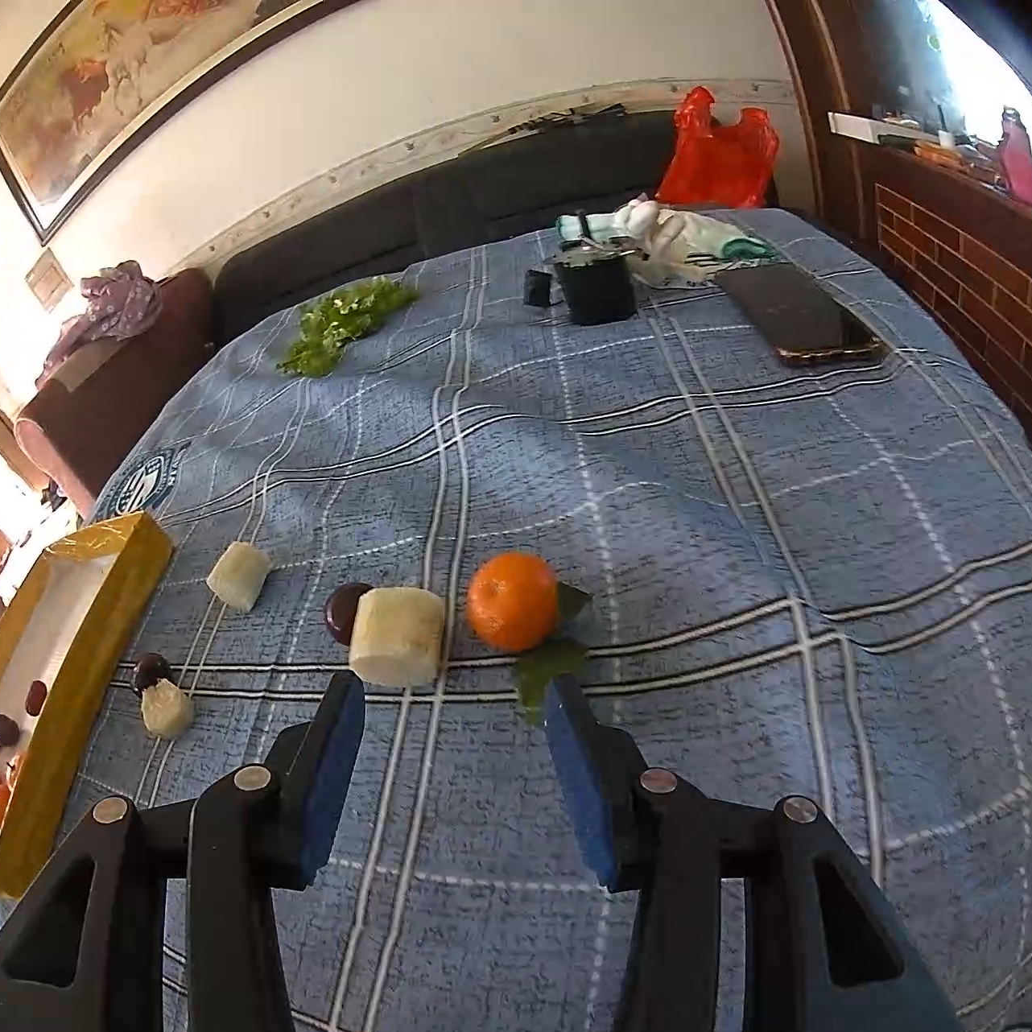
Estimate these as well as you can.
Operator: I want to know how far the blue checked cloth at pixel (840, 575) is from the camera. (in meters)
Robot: Approx. 0.147 meters
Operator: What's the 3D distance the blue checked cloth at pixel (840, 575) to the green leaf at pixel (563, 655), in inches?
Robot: Approx. 4.6 inches
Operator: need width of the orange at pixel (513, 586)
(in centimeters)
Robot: Approx. 3.3 centimeters
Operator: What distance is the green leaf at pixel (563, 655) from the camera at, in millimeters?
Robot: Approx. 175 millimeters
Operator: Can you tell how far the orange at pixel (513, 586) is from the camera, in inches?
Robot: Approx. 7.0 inches
